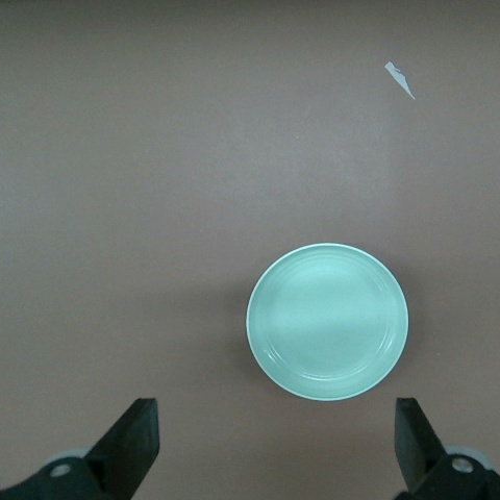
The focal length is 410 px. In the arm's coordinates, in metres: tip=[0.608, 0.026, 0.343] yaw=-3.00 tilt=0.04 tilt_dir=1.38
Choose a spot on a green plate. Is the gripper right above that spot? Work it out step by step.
Green plate: pixel (326, 313)
Spot straight below the gripper: (298, 270)
Gap right in the image ≈ 0.034 m
Gap up in the image ≈ -0.055 m
Image right, in the arm's axes = (cos(yaw), sin(yaw)) = (cos(-3.00), sin(-3.00)) = (-0.990, -0.141)
Image up, in the arm's axes = (-sin(yaw), cos(yaw)) = (0.141, -0.990)
Move = gap right × image right + gap up × image up = 0.034 × (-0.990, -0.141) + (-0.055) × (0.141, -0.990) = (-0.041, 0.050) m
Goal = tip + move = (0.608, 0.026) + (-0.041, 0.050) = (0.567, 0.076) m
Distance to move = √((-0.041)² + 0.050²) = 0.065 m
Lined up (within 0.02 m)? 0.065 ≥ 0.02, so no
